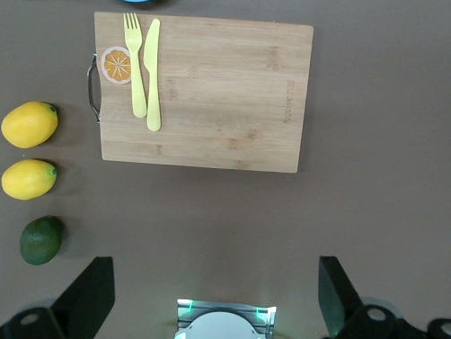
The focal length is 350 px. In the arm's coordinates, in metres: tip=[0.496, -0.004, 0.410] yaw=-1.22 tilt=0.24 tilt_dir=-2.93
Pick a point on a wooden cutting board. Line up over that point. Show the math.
Wooden cutting board: pixel (233, 76)
Going straight down, the gripper lands at: (240, 90)
Gap right in the picture ~ -0.010 m
Gap up in the picture ~ 0.021 m
Picture right, in the arm's axes = (cos(yaw), sin(yaw)) = (cos(-1.22), sin(-1.22)) = (0.344, -0.939)
Picture up, in the arm's axes = (-sin(yaw), cos(yaw)) = (0.939, 0.344)
Move = gap right * picture right + gap up * picture up = -0.010 * (0.344, -0.939) + 0.021 * (0.939, 0.344) = (0.016, 0.017) m
Goal = tip + move = (0.496, -0.004) + (0.016, 0.017) = (0.512, 0.013) m
Length of the move = sqrt(0.016**2 + 0.017**2) = 0.023 m
Lined up before moving (within 0.02 m)? 0.023 >= 0.02, so no
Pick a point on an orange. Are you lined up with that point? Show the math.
Orange: pixel (115, 60)
Going straight down, the gripper lands at: (240, 90)
Gap right in the picture ~ -0.189 m
Gap up in the picture ~ 0.051 m
Picture right, in the arm's axes = (cos(yaw), sin(yaw)) = (cos(-1.22), sin(-1.22)) = (0.344, -0.939)
Picture up, in the arm's axes = (-sin(yaw), cos(yaw)) = (0.939, 0.344)
Move = gap right * picture right + gap up * picture up = -0.189 * (0.344, -0.939) + 0.051 * (0.939, 0.344) = (-0.017, 0.195) m
Goal = tip + move = (0.496, -0.004) + (-0.017, 0.195) = (0.479, 0.191) m
Length of the move = sqrt((-0.017)**2 + 0.195**2) = 0.196 m
Lined up (within 0.02 m)? 0.196 >= 0.02, so no
